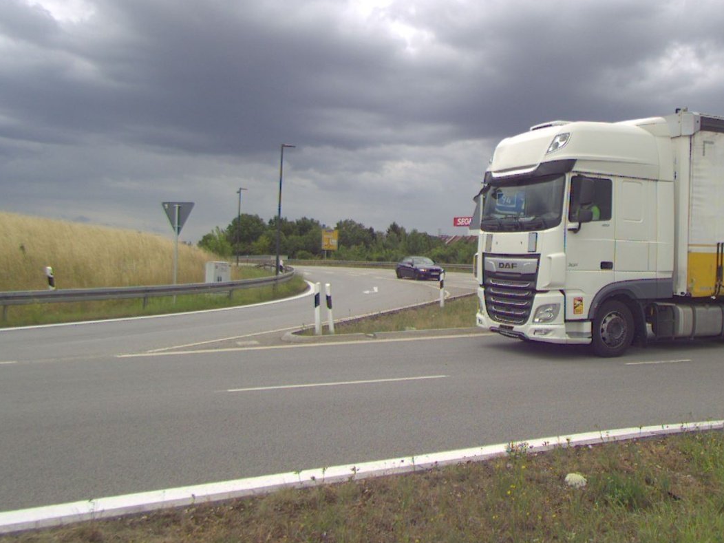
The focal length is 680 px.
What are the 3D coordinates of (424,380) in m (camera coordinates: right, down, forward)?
(0.79, 1.30, 8.35)

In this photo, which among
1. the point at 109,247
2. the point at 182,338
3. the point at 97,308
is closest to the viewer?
the point at 182,338

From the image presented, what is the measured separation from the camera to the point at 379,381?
8296 mm

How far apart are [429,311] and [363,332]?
16.5 ft

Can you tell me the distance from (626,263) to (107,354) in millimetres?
8472

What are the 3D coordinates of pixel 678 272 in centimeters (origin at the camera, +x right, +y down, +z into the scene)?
(561, 2, 1150)

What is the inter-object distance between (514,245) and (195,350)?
5759mm

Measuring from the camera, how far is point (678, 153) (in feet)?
37.4

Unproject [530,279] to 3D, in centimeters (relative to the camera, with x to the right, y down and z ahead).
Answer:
(296, 14, 1162)

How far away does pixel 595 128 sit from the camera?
10.8 metres

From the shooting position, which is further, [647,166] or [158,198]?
[158,198]

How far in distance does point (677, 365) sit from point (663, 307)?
11.7ft

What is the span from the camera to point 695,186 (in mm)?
11673

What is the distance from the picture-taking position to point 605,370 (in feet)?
29.5

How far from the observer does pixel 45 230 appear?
97.1 ft

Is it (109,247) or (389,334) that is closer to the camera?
(389,334)

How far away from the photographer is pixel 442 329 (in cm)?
1380

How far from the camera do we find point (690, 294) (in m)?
12.7

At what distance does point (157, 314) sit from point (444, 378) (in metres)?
11.2

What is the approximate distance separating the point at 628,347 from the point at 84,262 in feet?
64.5

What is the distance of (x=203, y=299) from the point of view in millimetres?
21791

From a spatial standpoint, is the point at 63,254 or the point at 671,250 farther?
the point at 63,254

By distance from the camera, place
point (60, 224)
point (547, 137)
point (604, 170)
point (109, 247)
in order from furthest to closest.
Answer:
point (60, 224) → point (109, 247) → point (547, 137) → point (604, 170)
